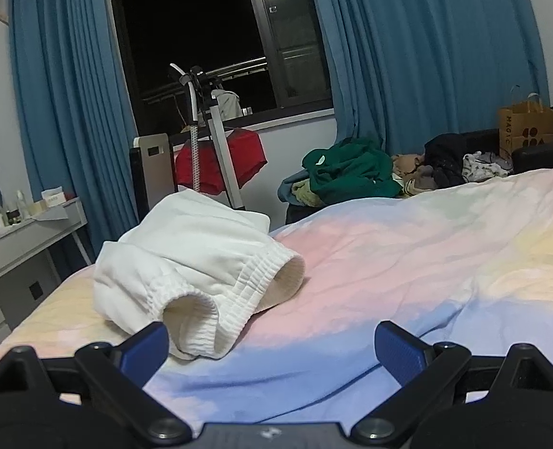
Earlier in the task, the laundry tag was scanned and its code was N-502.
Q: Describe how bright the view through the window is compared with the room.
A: The window is dark, while the room is well lit.
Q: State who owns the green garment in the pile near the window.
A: Can't tell from the photo.
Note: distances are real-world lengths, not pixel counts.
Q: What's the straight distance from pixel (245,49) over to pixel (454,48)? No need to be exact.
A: Approx. 1.1 meters.
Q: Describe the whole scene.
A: A white garment with ribbed edges lies on a pastel-coloured bed, with black gripper parts along the bottom of the view. Behind it are a dark window with blue curtains, a stand with a hose and a red cloth, and a pile of clothes including a green one. A white table with small items stands on the left, and a brown cardboard box sits at the far right.
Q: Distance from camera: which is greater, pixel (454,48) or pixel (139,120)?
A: Pixel (139,120).
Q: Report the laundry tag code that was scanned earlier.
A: The laundry tag code was N-502.
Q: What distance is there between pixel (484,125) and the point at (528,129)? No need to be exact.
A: Approx. 0.3 meters.
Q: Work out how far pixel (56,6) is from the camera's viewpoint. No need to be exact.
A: Approx. 1.6 meters.
